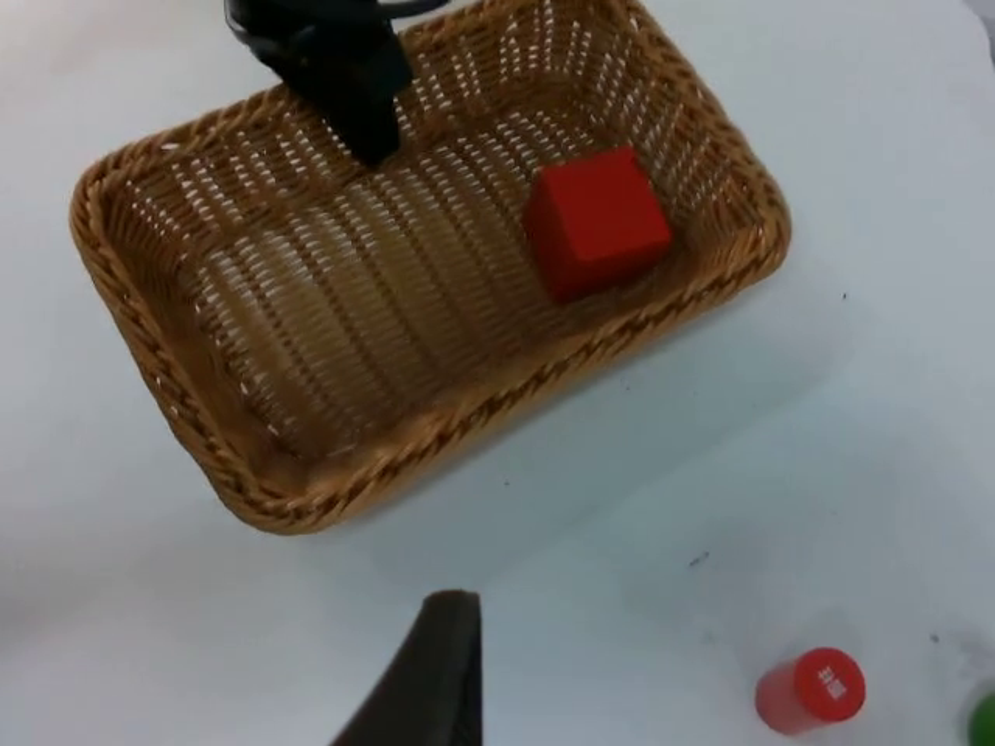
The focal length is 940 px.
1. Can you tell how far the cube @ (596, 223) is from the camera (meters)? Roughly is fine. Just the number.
0.46
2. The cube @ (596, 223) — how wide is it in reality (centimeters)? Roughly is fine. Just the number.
7
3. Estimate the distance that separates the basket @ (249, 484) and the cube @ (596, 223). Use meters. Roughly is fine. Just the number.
0.20
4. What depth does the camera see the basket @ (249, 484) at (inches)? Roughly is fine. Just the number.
15
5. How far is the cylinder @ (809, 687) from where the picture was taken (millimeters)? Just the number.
374
